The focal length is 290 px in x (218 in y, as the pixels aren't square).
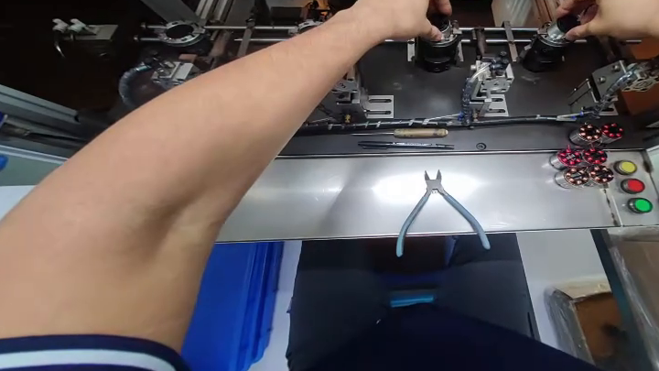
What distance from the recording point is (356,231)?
71.0 cm

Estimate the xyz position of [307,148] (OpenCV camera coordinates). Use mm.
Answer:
(-29, -73, 457)

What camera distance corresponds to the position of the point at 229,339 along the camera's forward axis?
0.985m

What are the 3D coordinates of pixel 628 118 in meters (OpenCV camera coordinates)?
(0.474, -0.132, 0.321)

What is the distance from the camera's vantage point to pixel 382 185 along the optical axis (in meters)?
0.684

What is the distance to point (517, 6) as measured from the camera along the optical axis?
725mm

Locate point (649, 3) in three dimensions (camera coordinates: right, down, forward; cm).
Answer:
(29.3, -22.7, 15.6)

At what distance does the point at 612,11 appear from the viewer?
18.9 centimetres

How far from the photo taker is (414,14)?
0.827 ft

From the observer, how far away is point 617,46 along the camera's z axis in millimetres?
317

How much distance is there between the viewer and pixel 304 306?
68.4 cm

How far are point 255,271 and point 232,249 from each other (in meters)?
0.135

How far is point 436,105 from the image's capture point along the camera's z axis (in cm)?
42.5
